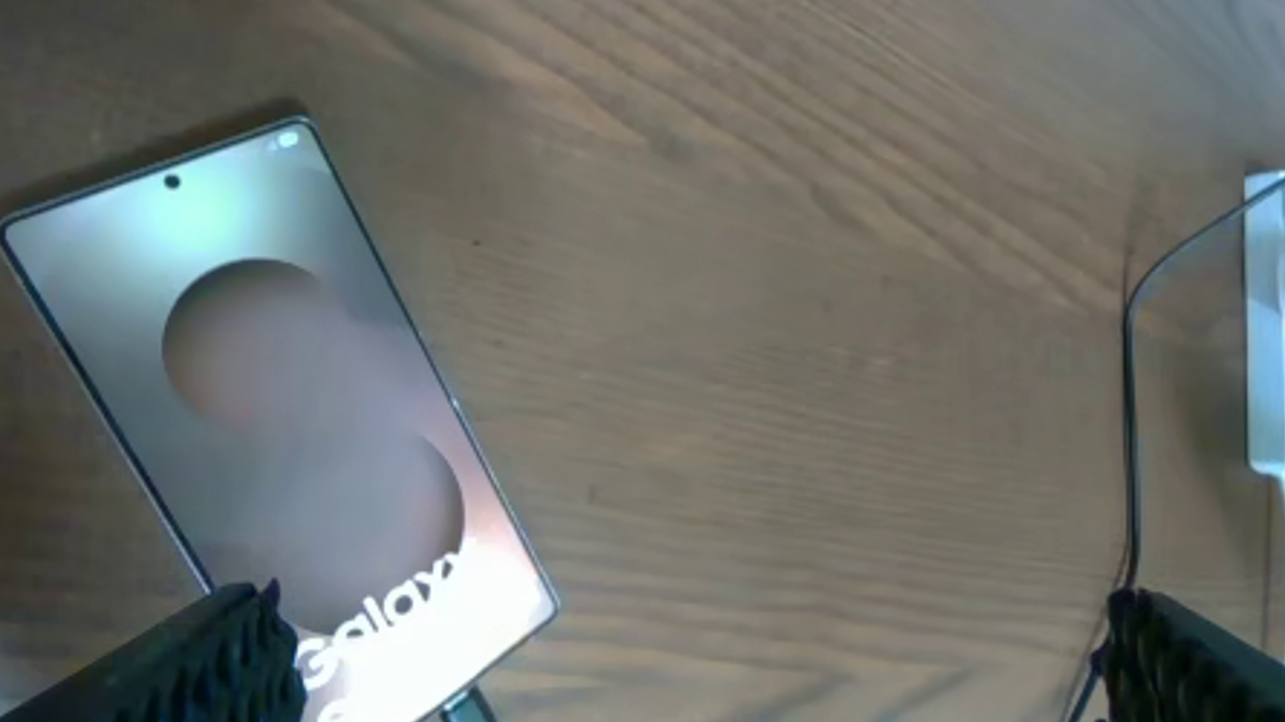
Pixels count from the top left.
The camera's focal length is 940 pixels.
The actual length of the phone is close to 15.9 cm.
